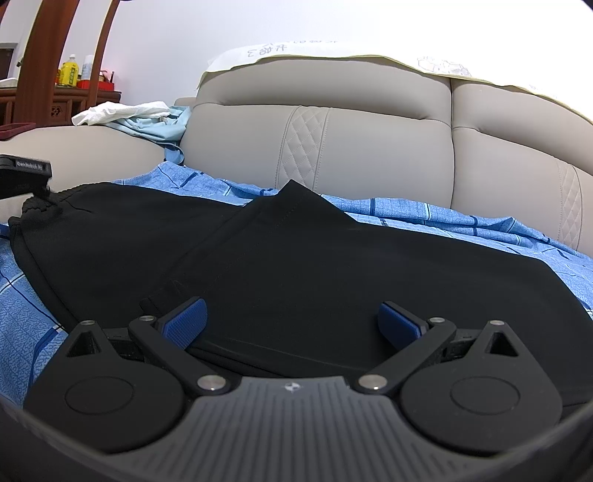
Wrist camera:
depth of the sofa backrest at (371, 148) = 0.534 meters
the blue checked sheet at (445, 223) depth = 0.443 meters
shallower of the light blue garment at (163, 128) and the white cloth at (122, 109) = the white cloth
more distant of the spot at pixel (264, 12) / the spot at pixel (498, 155) = the spot at pixel (264, 12)
est. distance the sofa backrest at (371, 148) to the white cloth at (122, 109) = 0.617 meters
straight-line distance the blue checked sheet at (445, 223) to the light blue garment at (163, 128) = 0.707 meters
the spot at pixel (119, 108) depth (from camera) = 0.546 meters
depth at the spot at pixel (357, 40) = 0.636 meters
